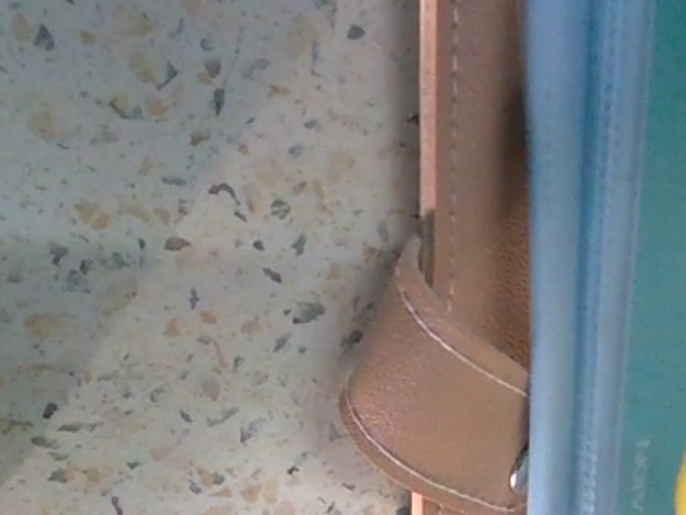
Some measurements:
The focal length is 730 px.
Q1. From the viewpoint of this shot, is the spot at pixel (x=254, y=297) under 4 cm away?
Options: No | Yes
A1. No

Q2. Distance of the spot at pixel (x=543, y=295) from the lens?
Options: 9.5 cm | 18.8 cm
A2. 9.5 cm

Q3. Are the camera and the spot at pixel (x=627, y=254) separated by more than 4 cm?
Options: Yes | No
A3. Yes

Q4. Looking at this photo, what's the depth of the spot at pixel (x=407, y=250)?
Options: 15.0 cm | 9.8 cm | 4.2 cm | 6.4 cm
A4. 9.8 cm

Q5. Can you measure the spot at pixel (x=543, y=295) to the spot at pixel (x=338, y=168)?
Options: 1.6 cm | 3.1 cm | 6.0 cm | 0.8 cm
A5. 3.1 cm

